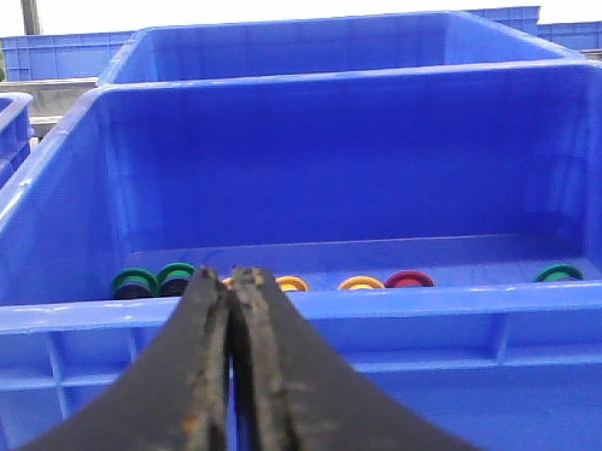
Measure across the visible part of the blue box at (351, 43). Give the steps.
Real size ~ 42.9 cm
Endpoints: (114, 57), (525, 34)
Size in pixels = sqrt((525 - 114)**2 + (57 - 34)**2) = 412 px
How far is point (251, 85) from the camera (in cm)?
49.0
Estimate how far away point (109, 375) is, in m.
0.217
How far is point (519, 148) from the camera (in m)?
0.515
